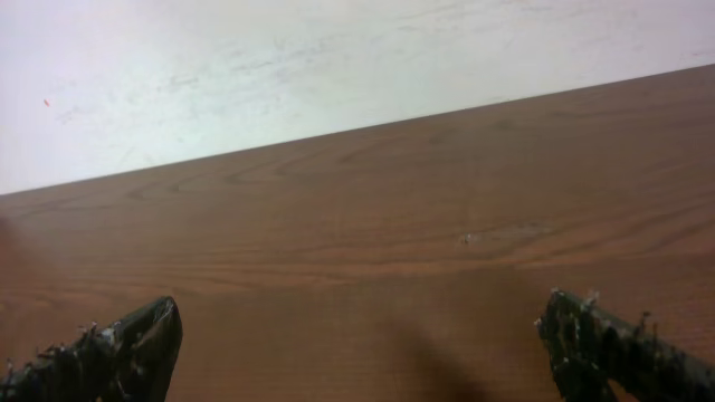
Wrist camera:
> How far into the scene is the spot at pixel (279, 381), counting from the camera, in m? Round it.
0.28 m.
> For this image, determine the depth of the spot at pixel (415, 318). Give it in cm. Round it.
29 cm.
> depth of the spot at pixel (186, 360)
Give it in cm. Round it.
31 cm.
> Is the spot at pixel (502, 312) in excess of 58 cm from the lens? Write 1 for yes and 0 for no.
0
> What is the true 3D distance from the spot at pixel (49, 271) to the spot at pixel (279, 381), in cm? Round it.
42 cm.
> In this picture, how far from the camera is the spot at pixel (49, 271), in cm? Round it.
49 cm.
